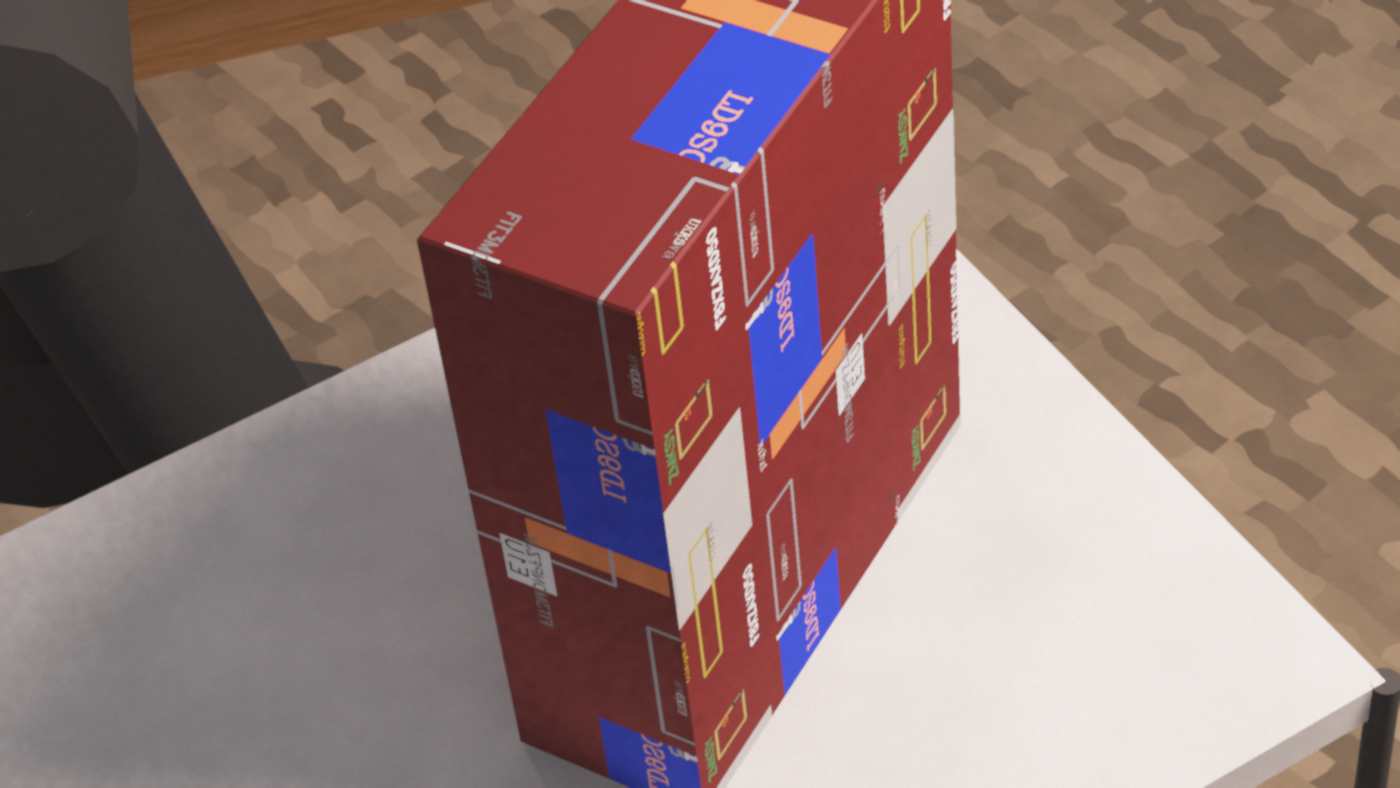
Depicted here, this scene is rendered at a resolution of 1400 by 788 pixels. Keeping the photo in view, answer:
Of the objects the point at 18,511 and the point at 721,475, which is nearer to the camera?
the point at 721,475

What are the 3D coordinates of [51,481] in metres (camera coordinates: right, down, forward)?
(-0.273, 0.037, 1.284)

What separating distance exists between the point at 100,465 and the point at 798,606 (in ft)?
1.712

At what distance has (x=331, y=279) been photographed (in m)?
2.414

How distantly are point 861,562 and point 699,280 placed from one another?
19.0cm

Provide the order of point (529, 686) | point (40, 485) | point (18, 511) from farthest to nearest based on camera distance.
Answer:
point (18, 511) → point (40, 485) → point (529, 686)

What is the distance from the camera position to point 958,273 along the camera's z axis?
0.964 metres

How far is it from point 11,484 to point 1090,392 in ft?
1.778

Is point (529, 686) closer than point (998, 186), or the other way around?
point (529, 686)

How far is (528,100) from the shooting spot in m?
2.539

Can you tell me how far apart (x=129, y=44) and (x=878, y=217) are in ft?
1.228

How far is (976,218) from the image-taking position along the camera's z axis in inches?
94.58

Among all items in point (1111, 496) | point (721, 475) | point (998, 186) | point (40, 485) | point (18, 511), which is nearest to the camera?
point (721, 475)

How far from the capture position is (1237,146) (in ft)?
7.986

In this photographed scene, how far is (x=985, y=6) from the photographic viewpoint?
257.3 cm

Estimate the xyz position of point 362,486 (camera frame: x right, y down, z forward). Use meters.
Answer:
(-0.102, 0.028, 0.924)

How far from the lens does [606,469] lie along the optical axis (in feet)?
2.412

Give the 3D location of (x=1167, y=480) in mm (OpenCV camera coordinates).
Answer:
(138, 26, 900)

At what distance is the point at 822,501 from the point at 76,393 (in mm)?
434

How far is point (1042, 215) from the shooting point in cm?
239.9

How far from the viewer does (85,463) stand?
128.0 centimetres
